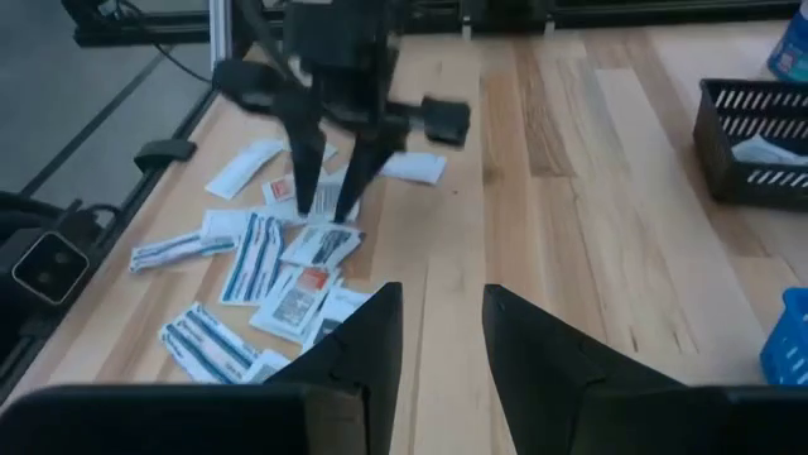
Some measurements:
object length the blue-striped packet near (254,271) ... 8.0cm
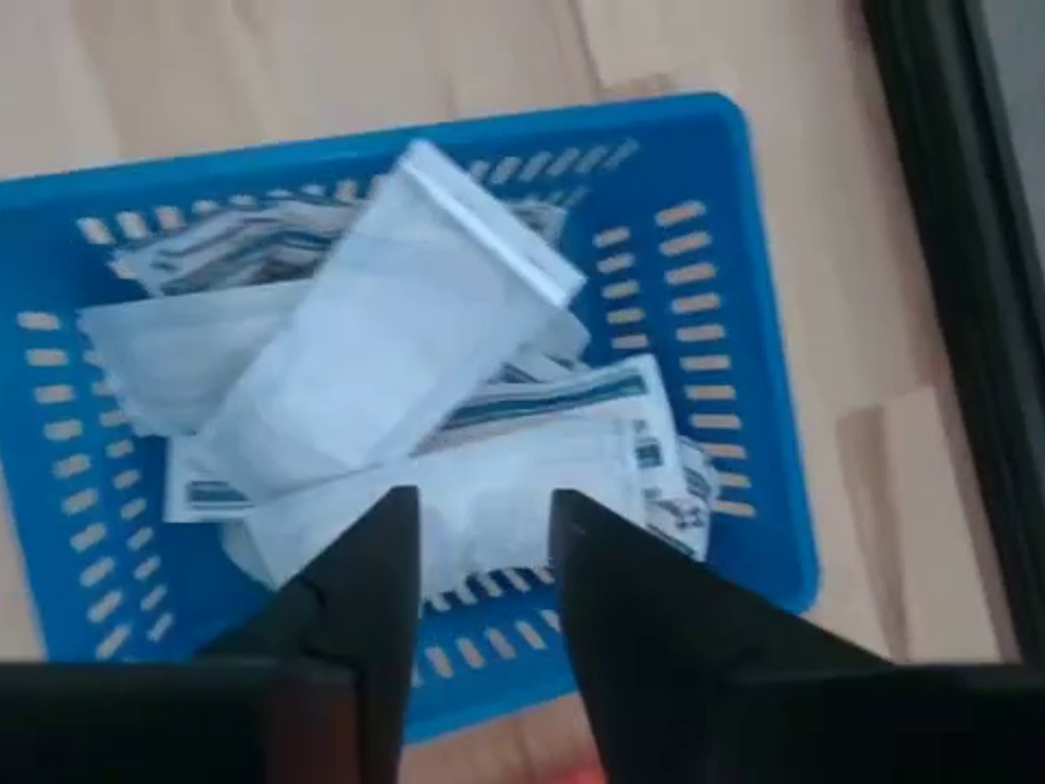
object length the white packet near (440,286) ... 7.7cm
